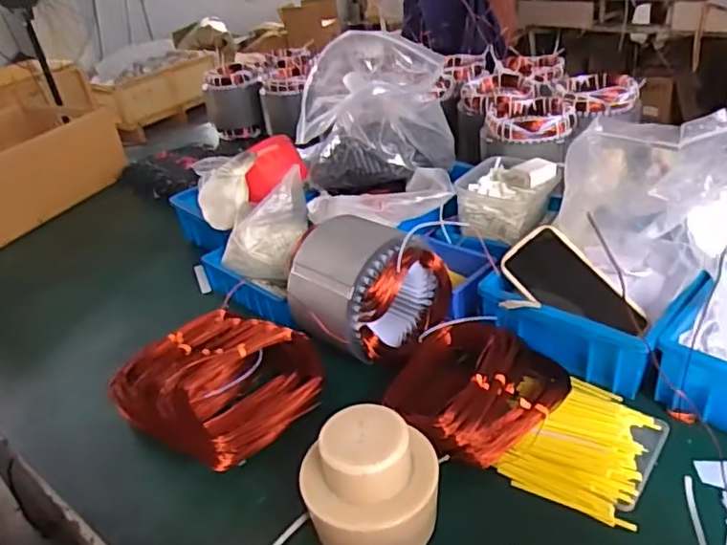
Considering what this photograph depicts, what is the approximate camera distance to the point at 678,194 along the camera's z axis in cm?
61.0

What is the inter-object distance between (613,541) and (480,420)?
15.5cm

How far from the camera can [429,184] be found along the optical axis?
0.907 metres

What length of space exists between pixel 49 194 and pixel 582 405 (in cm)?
130.9

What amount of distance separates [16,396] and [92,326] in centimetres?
21.9

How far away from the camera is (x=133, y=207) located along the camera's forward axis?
141.9 centimetres

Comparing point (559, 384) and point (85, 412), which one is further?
point (85, 412)

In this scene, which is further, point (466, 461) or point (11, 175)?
point (11, 175)

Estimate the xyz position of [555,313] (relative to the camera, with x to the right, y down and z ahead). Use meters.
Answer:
(0.210, 0.044, 0.655)

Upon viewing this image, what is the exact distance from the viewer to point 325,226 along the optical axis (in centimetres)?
71.7

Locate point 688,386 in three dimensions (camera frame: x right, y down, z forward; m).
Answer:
(0.322, 0.113, 0.594)

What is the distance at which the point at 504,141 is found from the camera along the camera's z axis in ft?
3.201

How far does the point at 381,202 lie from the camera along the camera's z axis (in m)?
0.815

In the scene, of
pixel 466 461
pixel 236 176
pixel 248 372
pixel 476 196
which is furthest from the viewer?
pixel 236 176

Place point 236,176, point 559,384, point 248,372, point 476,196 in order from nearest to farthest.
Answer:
1. point 559,384
2. point 248,372
3. point 476,196
4. point 236,176

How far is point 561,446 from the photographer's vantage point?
58.2 cm

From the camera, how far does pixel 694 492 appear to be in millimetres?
545

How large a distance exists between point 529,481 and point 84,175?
4.570 ft

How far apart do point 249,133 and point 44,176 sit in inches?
20.73

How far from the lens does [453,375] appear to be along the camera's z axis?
701 millimetres

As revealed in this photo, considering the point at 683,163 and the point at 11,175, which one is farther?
the point at 11,175

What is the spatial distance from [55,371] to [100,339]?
12.1 cm

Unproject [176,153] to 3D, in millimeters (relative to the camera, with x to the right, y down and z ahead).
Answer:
(-460, -293, 1474)
